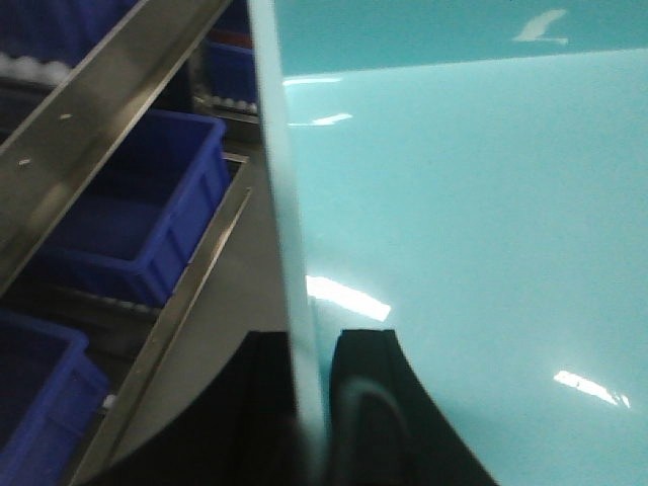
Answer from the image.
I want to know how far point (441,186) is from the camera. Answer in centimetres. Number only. 20.2
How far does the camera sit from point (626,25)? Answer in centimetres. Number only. 22.1
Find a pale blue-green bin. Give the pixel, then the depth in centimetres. (467,223), 19.6 cm
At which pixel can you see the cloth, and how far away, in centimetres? Not in the image.
